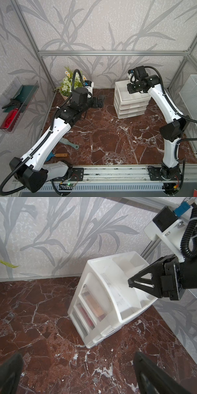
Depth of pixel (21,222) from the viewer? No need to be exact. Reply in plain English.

34 cm or so.

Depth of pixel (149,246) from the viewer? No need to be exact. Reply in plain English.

79 cm or so.

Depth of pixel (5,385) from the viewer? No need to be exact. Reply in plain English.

7 cm or so.

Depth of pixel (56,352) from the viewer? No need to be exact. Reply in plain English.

37 cm or so.

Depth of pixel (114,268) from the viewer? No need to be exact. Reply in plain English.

35 cm or so.

